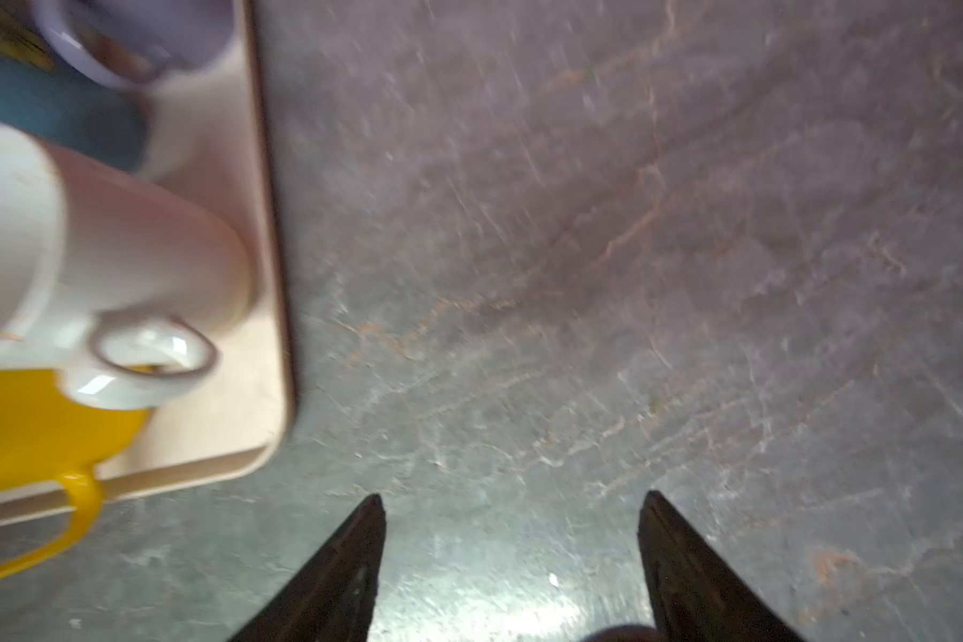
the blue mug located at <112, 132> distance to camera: 225 mm
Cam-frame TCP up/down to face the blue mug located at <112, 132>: Up
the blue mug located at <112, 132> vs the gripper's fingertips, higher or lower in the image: Higher
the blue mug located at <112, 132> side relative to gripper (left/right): Left
